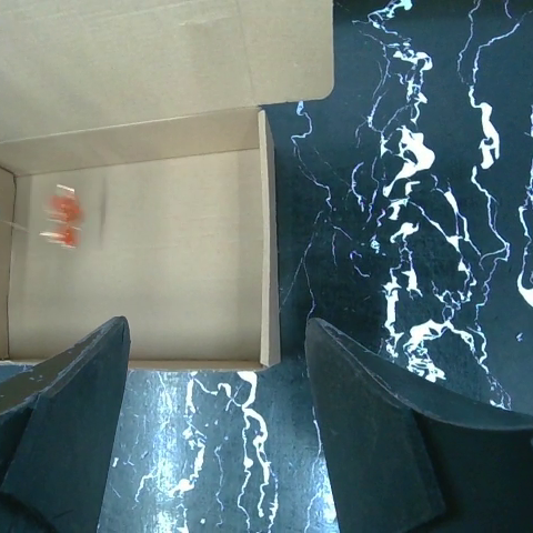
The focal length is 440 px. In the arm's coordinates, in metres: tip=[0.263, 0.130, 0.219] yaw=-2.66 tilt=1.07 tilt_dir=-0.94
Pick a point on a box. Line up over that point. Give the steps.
Box: pixel (123, 102)
Spot straight below the gripper: (288, 339)
Error right in the image ≈ -0.103 m
Error up in the image ≈ 0.171 m
Image right, in the arm's axes = (cos(yaw), sin(yaw)) = (cos(-2.66), sin(-2.66)) = (-0.886, -0.463)
Image up, in the arm's axes = (-sin(yaw), cos(yaw)) = (0.463, -0.886)
Move = error right × image right + error up × image up = -0.103 × (-0.886, -0.463) + 0.171 × (0.463, -0.886) = (0.170, -0.104) m
New position = tip + move = (0.263, 0.130) + (0.170, -0.104) = (0.433, 0.026) m
Distance to move = √(0.170² + (-0.104)²) = 0.199 m
Lined up to begin with (within 0.02 m)? 0.199 ≥ 0.02, so no
